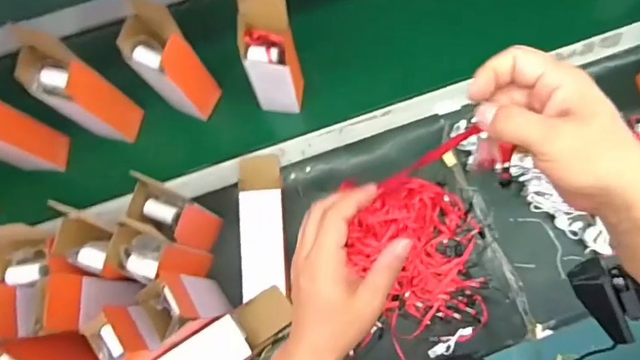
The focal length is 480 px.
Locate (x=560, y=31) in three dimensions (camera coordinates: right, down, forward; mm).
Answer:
(573, -349, 1105)

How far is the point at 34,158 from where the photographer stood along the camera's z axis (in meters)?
0.773

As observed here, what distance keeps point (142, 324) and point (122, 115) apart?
0.349 m

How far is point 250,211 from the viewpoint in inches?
29.34

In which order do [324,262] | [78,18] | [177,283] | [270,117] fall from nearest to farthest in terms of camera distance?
1. [324,262]
2. [177,283]
3. [78,18]
4. [270,117]

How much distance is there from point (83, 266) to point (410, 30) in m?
0.930

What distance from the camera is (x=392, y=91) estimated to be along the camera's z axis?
4.237 ft

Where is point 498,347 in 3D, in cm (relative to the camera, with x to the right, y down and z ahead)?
(28.6, 26.8, 71.5)

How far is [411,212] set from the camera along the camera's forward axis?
0.727m

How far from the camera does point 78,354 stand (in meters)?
0.655

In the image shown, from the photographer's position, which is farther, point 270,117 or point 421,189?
point 270,117

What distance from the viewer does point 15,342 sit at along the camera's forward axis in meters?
0.610

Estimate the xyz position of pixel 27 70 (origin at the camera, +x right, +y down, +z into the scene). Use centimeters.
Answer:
(-36.9, -13.6, 68.2)

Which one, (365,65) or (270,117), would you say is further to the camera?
(365,65)

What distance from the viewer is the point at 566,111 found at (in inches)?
11.81

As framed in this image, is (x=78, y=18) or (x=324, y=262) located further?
(x=78, y=18)

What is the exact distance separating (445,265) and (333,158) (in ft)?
0.830

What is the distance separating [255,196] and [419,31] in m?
0.709

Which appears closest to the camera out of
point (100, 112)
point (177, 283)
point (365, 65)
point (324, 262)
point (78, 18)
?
point (324, 262)

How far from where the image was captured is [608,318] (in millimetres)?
337

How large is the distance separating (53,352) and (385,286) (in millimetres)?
482

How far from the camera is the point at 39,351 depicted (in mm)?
628

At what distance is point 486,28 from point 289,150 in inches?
26.18
